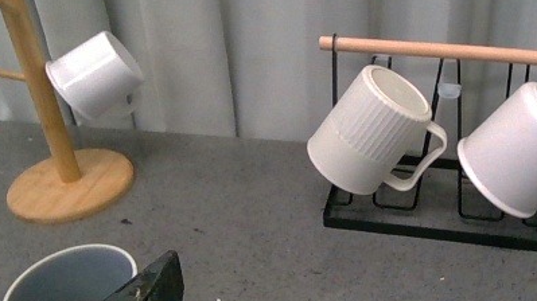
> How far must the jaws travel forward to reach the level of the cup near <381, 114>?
33.1 centimetres.
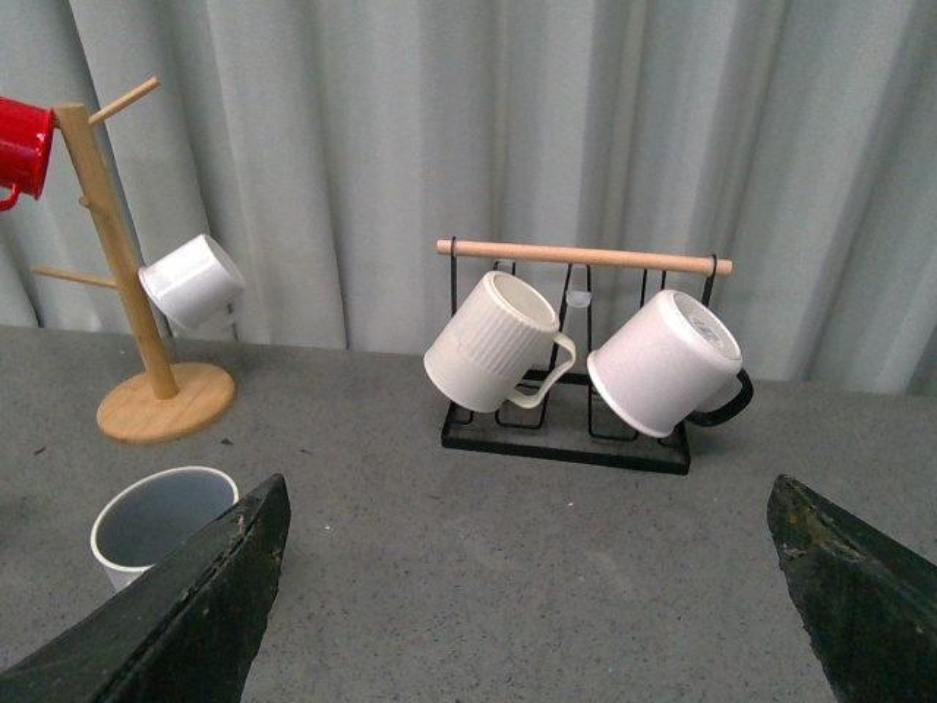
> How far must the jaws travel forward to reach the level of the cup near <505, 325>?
33.0 centimetres.
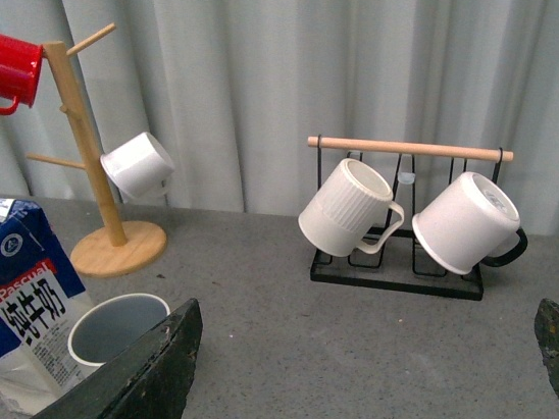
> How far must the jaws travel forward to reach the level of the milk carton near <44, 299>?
17.2 centimetres.
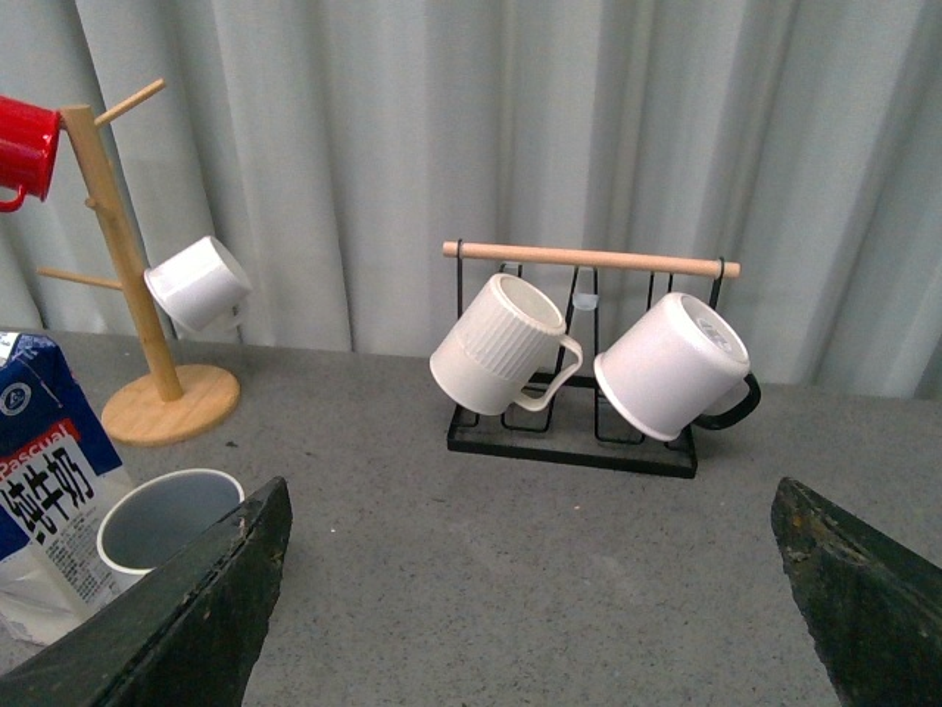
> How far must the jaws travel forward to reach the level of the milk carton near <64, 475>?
17.3 centimetres.
